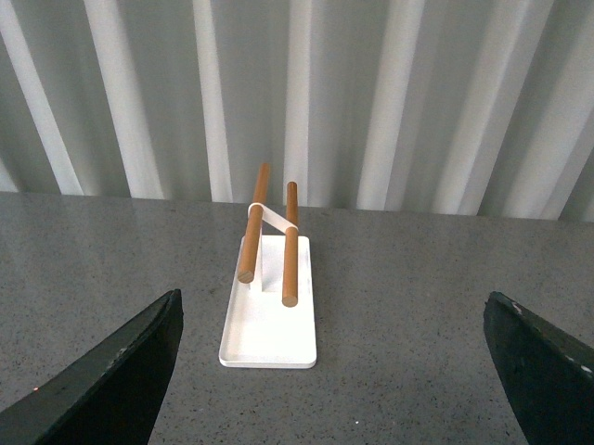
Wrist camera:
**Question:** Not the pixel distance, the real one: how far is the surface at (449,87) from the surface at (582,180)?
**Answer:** 320 mm.

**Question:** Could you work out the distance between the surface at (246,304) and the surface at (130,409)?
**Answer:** 405 mm.

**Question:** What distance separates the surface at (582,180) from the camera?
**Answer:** 683 mm.

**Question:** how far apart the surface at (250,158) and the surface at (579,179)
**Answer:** 613 mm.

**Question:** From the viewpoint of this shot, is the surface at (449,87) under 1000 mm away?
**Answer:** Yes.

